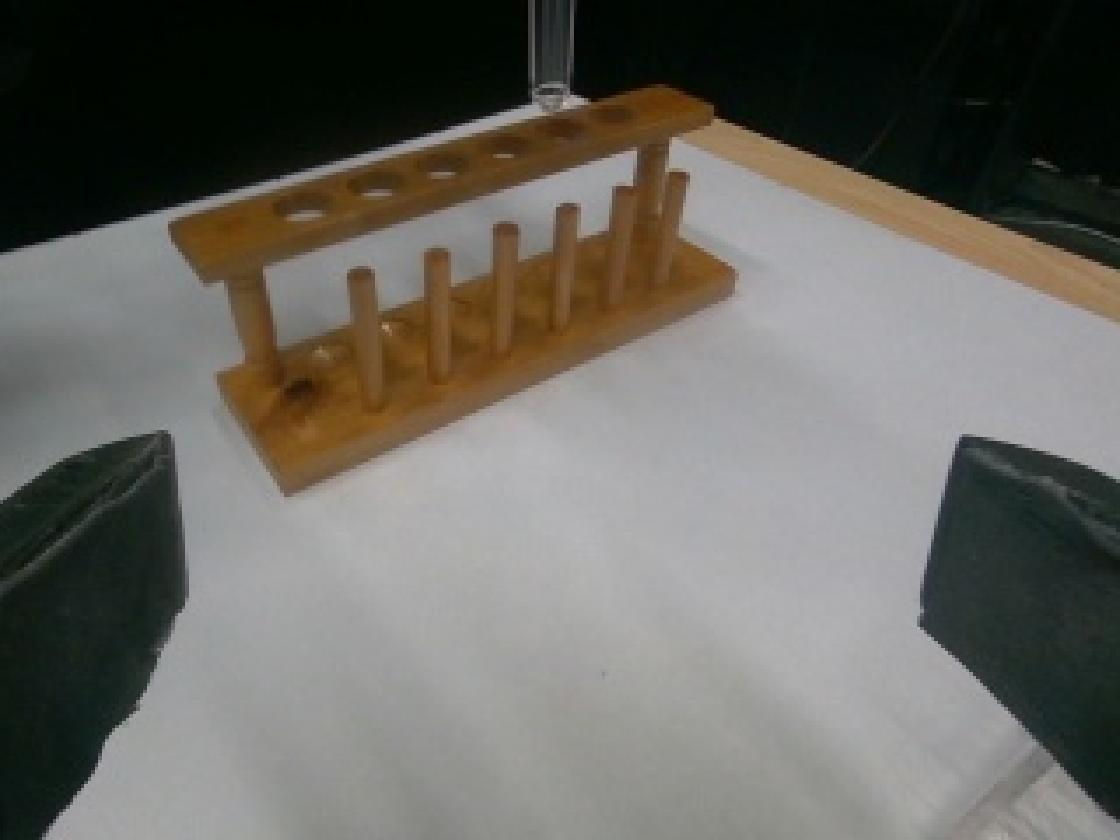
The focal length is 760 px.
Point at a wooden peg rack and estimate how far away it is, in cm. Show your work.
Pixel: (334, 397)
Endpoints: (245, 352), (680, 217)
Size in the image = √((680 − 245)² + (352 − 217)²) = 455 px
True size ≈ 19.6 cm
Distance from the camera = focal length × true size / size in the image = 760 × 19.6 / 455 = 32.7 cm
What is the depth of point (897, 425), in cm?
30.8
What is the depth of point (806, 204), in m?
0.45
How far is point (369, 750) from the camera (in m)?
0.21
